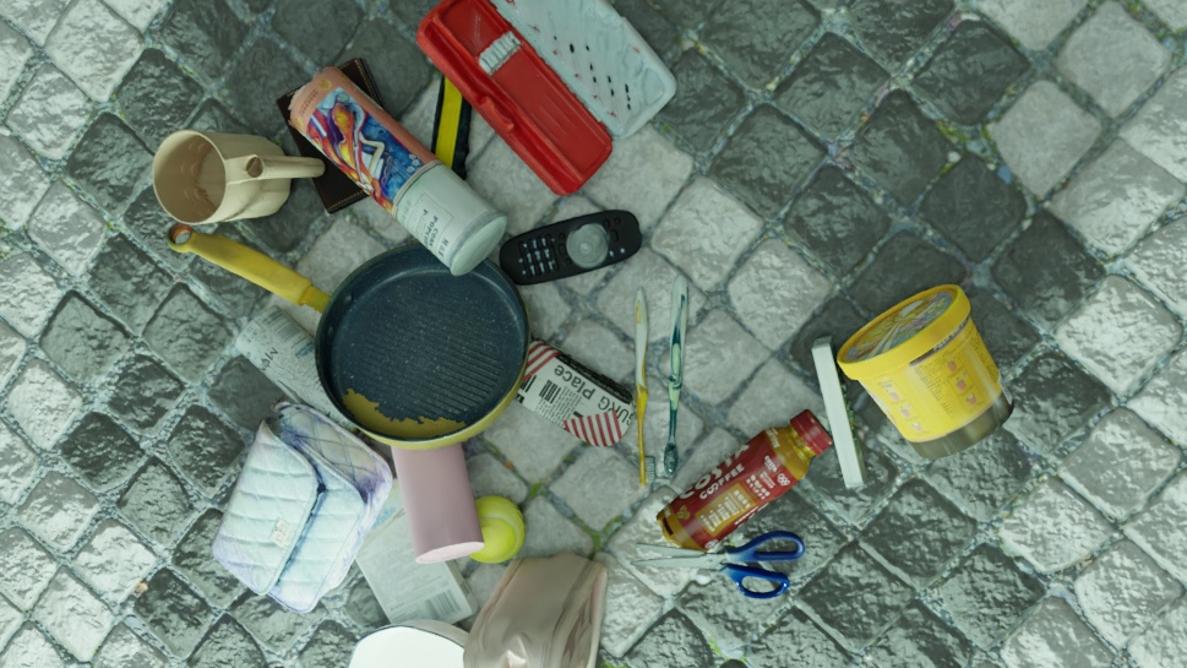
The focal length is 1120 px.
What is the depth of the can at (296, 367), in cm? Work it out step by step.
Edges: (244, 325), (357, 429)
Actual size ≈ 15.0 cm
Apparent size = √((357 - 244)² + (429 - 325)²) = 154 px
Distance = focal length · actual size / apparent size = 1120 · 15.0 / 154 = 109.1 cm
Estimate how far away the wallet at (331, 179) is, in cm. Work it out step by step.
Edges: (289, 91), (344, 209)
Actual size ≈ 12.4 cm
Apparent size = √((344 - 289)² + (209 - 91)²) = 130 px
Distance = focal length · actual size / apparent size = 1120 · 12.4 / 130 = 106.8 cm
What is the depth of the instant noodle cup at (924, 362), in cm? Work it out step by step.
Edges: (891, 307), (968, 447)
Actual size ≈ 13.8 cm
Apparent size = √((968 - 891)² + (447 - 307)²) = 160 px
Distance = focal length · actual size / apparent size = 1120 · 13.8 / 160 = 96.6 cm
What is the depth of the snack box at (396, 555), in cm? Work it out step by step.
Edges: (391, 490), (474, 613)
Actual size ≈ 14.9 cm
Apparent size = √((474 - 391)² + (613 - 490)²) = 148 px
Distance = focal length · actual size / apparent size = 1120 · 14.9 / 148 = 112.8 cm
